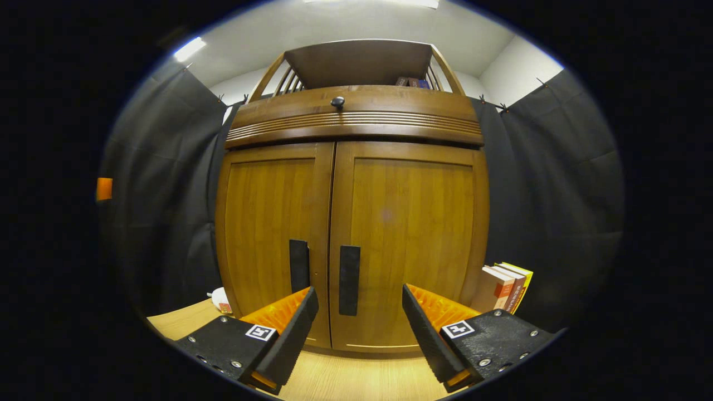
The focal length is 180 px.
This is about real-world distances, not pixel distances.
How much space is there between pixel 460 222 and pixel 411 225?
9.2 cm

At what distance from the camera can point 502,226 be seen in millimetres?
810

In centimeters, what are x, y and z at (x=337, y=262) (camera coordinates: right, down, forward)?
(-3.6, 11.4, 29.3)

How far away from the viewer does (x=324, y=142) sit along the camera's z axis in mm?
305

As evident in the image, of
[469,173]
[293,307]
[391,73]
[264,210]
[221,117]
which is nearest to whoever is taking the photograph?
[293,307]

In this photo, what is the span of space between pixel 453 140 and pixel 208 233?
1172mm

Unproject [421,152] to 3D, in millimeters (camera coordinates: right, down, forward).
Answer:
(111, -103, 287)

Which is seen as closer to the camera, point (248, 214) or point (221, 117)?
point (248, 214)

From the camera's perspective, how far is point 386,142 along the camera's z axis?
29.3 centimetres

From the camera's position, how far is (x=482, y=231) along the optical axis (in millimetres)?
268

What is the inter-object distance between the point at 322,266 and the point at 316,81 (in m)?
0.93

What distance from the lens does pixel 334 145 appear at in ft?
1.00

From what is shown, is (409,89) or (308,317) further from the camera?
(409,89)

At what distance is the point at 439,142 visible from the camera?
0.944ft

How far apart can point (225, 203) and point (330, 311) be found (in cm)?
34.7

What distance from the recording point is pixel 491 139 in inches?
33.67

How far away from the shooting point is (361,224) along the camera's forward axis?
0.967 ft

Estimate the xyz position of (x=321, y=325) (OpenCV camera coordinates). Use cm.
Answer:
(-8.0, 29.6, 29.5)

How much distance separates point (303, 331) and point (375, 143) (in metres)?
0.31

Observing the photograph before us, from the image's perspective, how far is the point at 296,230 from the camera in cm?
30.5

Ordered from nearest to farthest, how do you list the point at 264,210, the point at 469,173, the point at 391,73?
the point at 469,173 < the point at 264,210 < the point at 391,73

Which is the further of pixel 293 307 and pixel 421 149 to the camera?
pixel 421 149

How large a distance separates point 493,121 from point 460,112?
1060 millimetres
